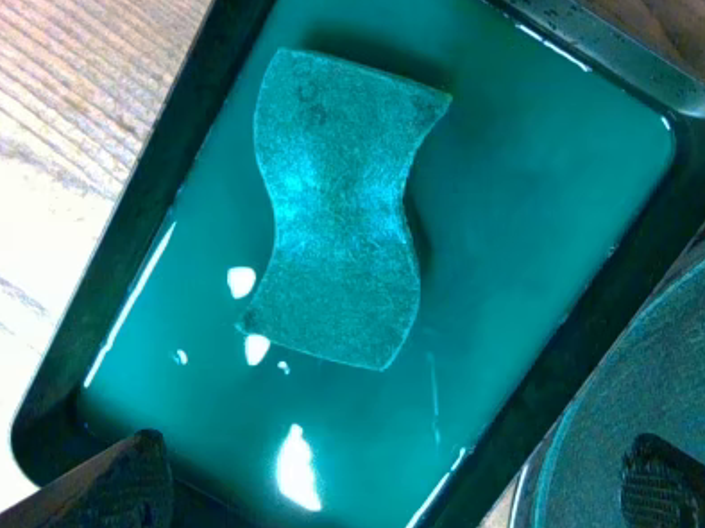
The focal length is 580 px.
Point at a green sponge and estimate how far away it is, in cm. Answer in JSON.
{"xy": [346, 117], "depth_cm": 21.1}
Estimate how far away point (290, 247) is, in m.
0.230
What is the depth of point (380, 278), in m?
0.230
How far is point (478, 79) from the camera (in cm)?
23.4
